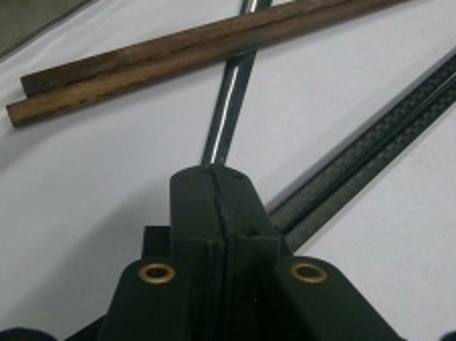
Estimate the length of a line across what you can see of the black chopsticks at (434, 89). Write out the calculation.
True size ≈ 1.3 cm
Opposite edges: (424, 77), (449, 106)
Size in the image = √((449 - 424)² + (106 - 77)²) = 38 px
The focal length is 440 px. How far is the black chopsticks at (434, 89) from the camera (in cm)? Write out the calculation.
Depth = focal length × true size / size in the image = 440 × 1.3 / 38 = 15.1 cm
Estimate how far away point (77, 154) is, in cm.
12.8
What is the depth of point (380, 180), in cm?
13.4
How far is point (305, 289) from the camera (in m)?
0.066
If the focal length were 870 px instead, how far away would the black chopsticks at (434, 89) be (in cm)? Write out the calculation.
Depth = focal length × true size / size in the image = 870 × 1.3 / 38 = 29.8 cm
